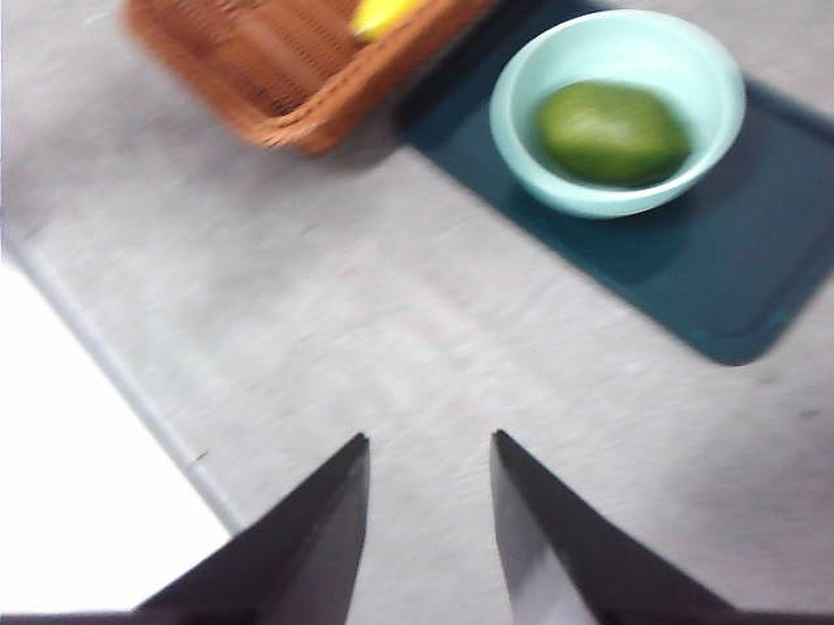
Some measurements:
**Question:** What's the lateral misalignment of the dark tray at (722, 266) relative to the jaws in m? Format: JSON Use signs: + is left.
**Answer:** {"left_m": -0.160}

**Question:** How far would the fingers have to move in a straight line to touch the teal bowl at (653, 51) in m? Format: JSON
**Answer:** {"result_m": 0.300}

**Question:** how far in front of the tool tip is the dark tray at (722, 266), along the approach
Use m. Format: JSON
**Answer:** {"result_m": 0.205}

